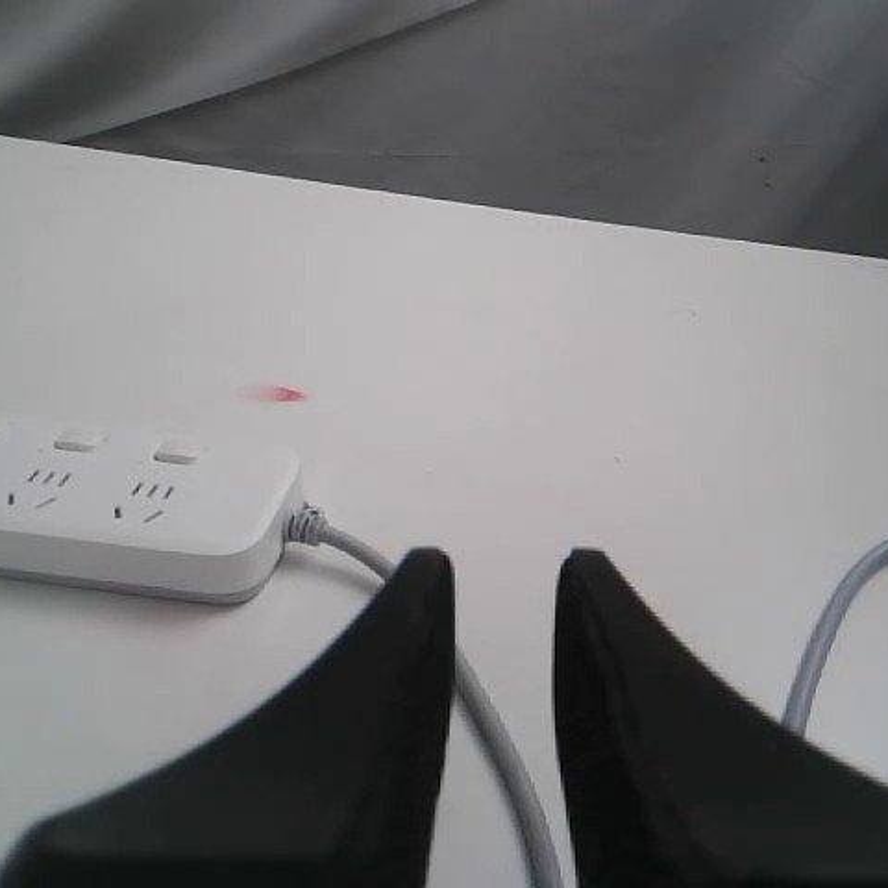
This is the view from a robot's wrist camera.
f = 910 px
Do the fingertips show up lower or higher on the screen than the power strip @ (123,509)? Lower.
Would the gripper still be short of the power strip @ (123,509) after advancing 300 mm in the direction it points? No.
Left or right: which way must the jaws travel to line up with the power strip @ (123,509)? Left.
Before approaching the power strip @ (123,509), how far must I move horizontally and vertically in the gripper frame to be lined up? 141 mm left, then 86 mm down.
